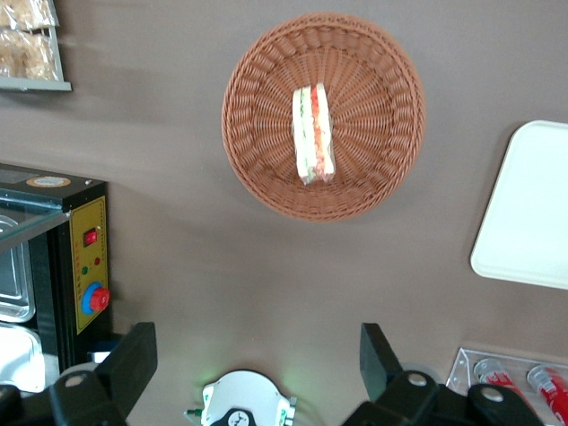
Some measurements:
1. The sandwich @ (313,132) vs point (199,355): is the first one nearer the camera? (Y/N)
Y
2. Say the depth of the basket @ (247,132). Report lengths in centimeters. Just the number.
55.0
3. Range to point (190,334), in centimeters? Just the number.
71.3
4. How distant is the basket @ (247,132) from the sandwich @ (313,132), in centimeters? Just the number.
12.1
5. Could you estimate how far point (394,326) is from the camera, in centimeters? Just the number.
66.0
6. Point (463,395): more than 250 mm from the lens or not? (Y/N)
N
